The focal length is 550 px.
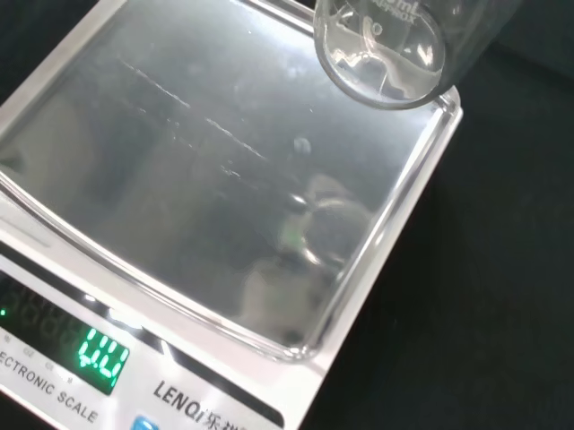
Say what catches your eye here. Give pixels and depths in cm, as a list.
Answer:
- pan [215, 170]: 25.7 cm
- display [107, 356]: 25.3 cm

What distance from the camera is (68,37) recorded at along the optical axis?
27.4cm

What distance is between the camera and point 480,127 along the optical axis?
0.348 m

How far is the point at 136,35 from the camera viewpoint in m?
0.281

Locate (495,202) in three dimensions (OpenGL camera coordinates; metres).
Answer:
(0.123, 0.008, -0.329)

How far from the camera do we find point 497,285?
0.312 m

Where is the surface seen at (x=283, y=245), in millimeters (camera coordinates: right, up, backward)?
(-3, -14, -245)

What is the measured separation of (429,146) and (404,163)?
1.5 cm

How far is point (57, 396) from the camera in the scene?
10.11 inches

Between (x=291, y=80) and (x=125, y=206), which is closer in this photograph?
(x=125, y=206)

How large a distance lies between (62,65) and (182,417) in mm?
176

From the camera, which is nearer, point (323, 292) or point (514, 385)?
point (323, 292)

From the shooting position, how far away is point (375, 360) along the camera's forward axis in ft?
0.974

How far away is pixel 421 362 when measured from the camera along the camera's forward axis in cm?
29.7

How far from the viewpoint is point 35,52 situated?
0.310 meters

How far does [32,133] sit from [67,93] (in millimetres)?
26

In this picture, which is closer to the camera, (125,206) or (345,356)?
(125,206)

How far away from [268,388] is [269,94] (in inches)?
5.50
